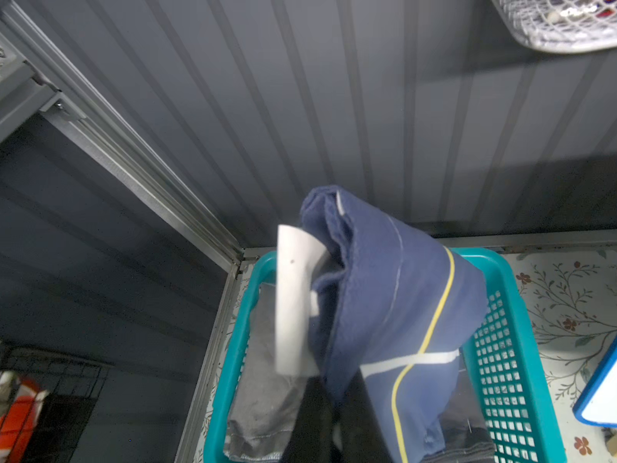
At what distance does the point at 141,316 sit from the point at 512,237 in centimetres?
61.0

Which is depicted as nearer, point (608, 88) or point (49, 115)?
point (608, 88)

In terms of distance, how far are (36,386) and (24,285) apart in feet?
0.330

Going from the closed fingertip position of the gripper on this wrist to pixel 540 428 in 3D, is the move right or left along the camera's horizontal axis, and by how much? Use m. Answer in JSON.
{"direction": "right", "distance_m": 0.203}

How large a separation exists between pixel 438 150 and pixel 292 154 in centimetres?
19.4

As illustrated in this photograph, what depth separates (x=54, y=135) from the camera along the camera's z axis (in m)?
0.324

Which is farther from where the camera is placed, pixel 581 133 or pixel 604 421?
pixel 581 133

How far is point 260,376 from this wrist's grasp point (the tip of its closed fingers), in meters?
0.260

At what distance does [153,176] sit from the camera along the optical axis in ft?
1.369

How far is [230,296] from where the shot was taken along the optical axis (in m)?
0.572

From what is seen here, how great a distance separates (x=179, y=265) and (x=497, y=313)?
1.610 feet

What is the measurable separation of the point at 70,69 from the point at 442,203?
1.630 ft

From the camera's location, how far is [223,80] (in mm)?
293

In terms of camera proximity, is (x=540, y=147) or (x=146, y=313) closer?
(x=540, y=147)

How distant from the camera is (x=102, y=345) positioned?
0.358 meters

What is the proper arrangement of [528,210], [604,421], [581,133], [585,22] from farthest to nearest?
[528,210]
[581,133]
[604,421]
[585,22]

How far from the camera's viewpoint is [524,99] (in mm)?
254

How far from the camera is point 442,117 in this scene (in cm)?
28.5

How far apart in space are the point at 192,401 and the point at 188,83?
481 mm

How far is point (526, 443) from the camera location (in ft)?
0.761

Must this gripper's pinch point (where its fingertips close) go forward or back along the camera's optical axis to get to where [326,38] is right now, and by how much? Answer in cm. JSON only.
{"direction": "forward", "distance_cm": 14.8}

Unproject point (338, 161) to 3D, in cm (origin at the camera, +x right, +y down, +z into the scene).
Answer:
(4.4, -9.2, 36.1)

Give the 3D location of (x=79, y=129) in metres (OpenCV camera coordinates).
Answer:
(-0.273, -0.115, 0.338)

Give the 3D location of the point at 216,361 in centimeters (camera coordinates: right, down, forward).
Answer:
(-17.1, 23.1, 51.1)

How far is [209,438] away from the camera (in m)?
0.303

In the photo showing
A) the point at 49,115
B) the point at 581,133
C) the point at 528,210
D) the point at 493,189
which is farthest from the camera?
the point at 528,210

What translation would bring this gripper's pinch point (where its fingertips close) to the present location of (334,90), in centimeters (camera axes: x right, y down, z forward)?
(2.1, -19.4, 18.5)
